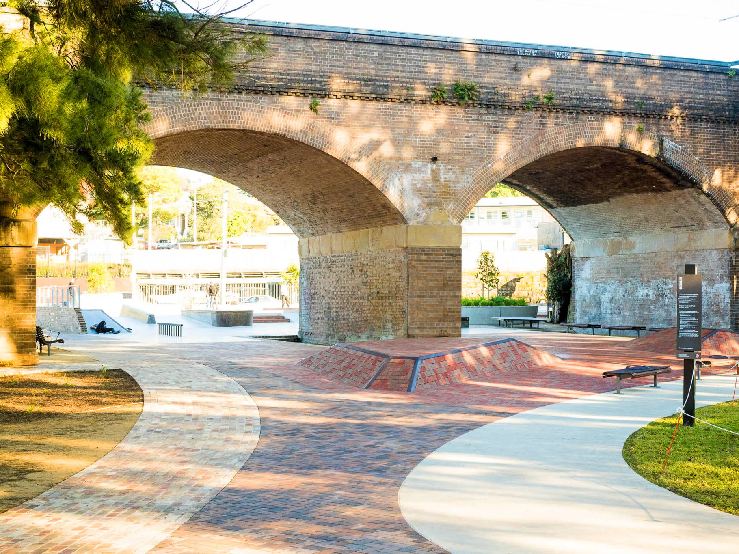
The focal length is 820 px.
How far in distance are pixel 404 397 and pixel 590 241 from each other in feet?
52.3

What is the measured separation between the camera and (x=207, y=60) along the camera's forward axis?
32.4 feet

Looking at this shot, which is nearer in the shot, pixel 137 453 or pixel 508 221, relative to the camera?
pixel 137 453

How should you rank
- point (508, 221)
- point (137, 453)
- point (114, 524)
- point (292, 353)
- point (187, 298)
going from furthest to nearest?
point (508, 221), point (187, 298), point (292, 353), point (137, 453), point (114, 524)

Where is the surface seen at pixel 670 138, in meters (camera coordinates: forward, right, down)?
(20.31, 7.53, -3.47)

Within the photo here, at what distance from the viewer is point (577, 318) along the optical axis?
26791mm

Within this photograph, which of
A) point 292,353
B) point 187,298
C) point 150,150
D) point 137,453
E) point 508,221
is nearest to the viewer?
point 137,453

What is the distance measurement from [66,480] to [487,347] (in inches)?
338

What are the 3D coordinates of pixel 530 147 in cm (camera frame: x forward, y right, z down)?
(1893, 373, -300)

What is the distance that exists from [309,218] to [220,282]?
2030 cm

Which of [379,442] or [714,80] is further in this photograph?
[714,80]

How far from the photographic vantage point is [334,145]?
17372 millimetres

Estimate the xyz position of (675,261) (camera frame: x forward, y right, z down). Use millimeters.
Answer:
(22687, 8544, -419)

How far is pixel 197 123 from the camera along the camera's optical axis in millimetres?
16193

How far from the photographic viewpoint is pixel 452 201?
60.2 ft

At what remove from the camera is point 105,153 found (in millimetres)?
9241

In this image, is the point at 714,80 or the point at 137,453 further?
the point at 714,80

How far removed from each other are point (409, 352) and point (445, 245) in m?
5.03

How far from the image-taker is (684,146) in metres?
20.5

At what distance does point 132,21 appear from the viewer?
8883mm

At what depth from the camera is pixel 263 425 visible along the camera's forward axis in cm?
947

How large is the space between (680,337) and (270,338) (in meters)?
16.2

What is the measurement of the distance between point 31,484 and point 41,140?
150 inches
